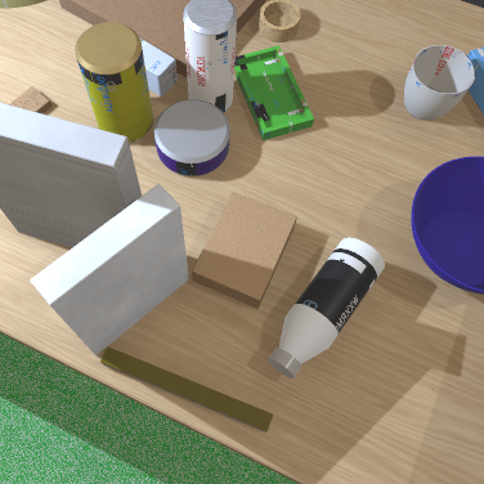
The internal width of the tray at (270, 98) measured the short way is 2 in.
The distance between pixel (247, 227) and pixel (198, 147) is 4 in.
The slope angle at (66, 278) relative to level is 0 deg.
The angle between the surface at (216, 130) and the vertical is 90 deg.
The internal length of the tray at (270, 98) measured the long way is 4 in.
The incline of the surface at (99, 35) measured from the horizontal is 0 deg.
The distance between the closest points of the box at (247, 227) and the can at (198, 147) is 2 in.
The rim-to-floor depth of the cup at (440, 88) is 2 in.
